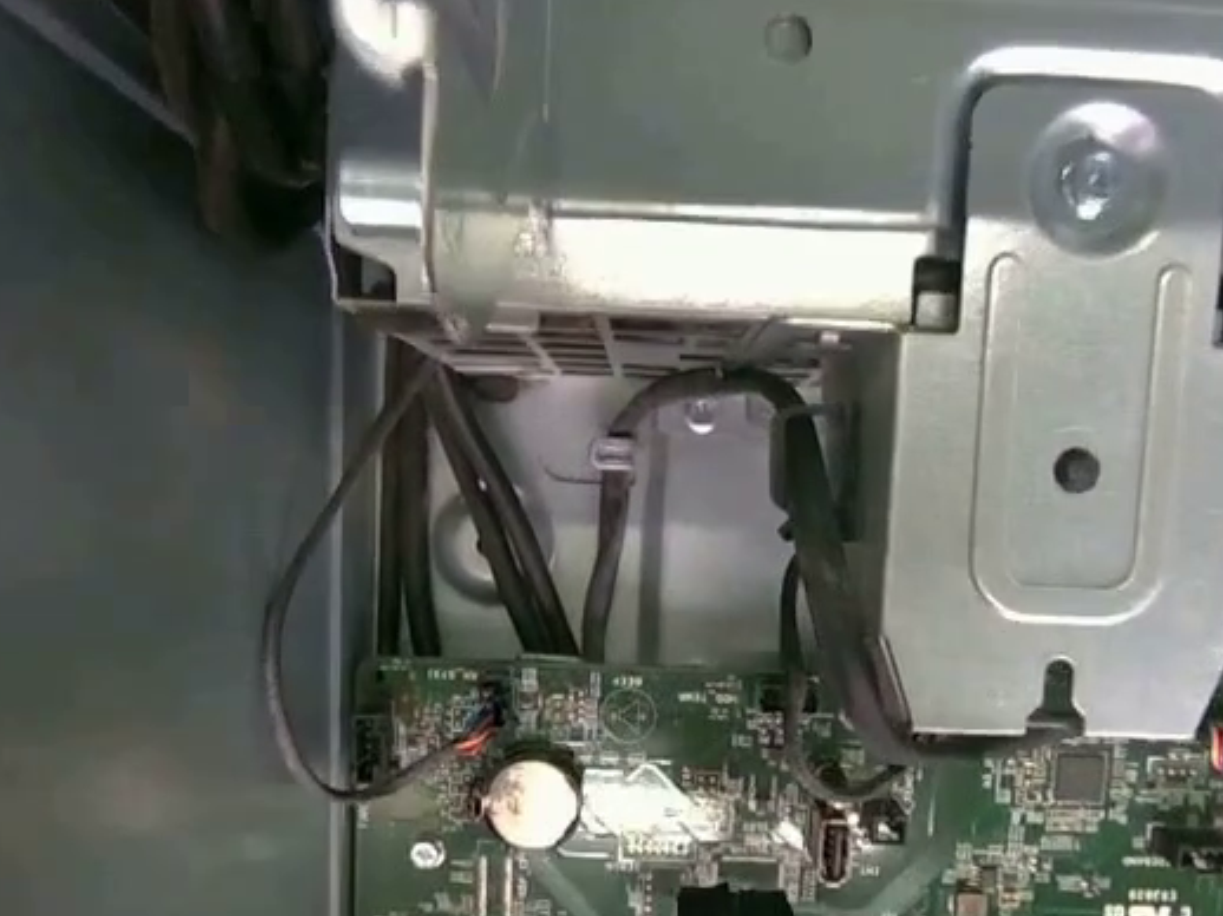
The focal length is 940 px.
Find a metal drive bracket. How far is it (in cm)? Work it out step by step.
Location: (1054, 480)
Opposite edges: (1051, 78), (1059, 661)
Size in pixels = √((1059 - 1051)² + (661 - 78)²) = 583 px
Actual size ≈ 7.6 cm
Depth = focal length · actual size / size in pixels = 940 · 7.6 / 583 = 12.3 cm
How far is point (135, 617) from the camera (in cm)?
12.4
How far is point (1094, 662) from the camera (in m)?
0.13
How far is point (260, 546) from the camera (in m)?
0.16
